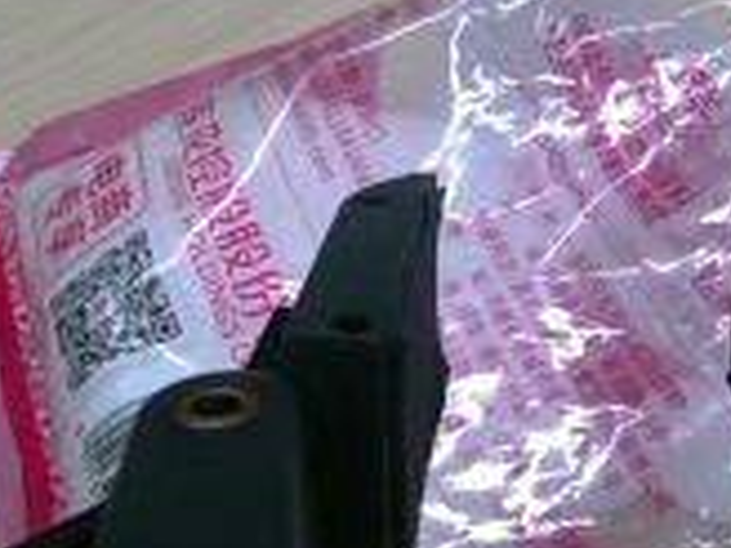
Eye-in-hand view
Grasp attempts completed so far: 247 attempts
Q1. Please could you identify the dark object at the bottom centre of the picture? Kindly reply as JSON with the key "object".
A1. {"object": "black robot gripper"}

Q2. depth of the surface at (666, 541)
Report lengths in centimetres. Round it. Write numbers in words.
A2. Thirteen centimetres.

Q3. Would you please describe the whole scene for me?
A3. A shiny, crinkled plastic package with pink and red printing lies on a pale wood-toned surface. Black gripper parts reach into view from the bottom of the picture, covering part of the package. Bright reflections streak across the plastic, mostly on the right.

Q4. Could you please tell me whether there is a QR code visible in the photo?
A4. Yes, there is a QR code visible in the photo.

Q5. Between the surface at (153, 2) and the pouch at (652, 149), how far is it (centimetres)? Round it. Write numbers in words.
A5. Sixteen centimetres.

Q6. What's the depth to the pouch at (652, 149) (centimetres)? Round it. Write numbers in words.
A6. Seventeen centimetres.

Q7. Is the distance from the camera to the surface at (153, 2) smaller than the distance from the camera to the surface at (461, 461)? Yes or no?
A7. No.

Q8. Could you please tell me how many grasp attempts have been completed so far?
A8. So far, 247 grasp attempts have been completed.

